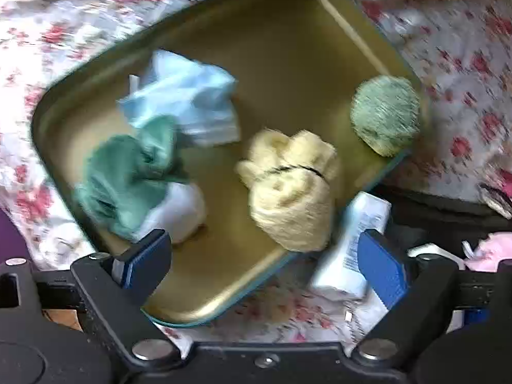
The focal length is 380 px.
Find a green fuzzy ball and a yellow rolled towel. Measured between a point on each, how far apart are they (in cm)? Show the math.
Green fuzzy ball: at (385, 114), depth ≈ 29.2 cm
Yellow rolled towel: at (290, 193), depth ≈ 22.9 cm
Difference across the image ≈ 9.5 cm
Depth difference = 29.2 - 22.9 = 6.3 cm
Total distance = √(difference across the image² + depth difference²) = √(9.5² + 6.3²) = 11.4 cm
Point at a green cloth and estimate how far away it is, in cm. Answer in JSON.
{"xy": [130, 182], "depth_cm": 21.6}
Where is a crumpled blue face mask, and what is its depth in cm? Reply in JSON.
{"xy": [182, 100], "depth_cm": 25.1}
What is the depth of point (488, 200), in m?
0.317
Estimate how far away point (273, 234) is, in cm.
23.6
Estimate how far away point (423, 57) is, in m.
0.368
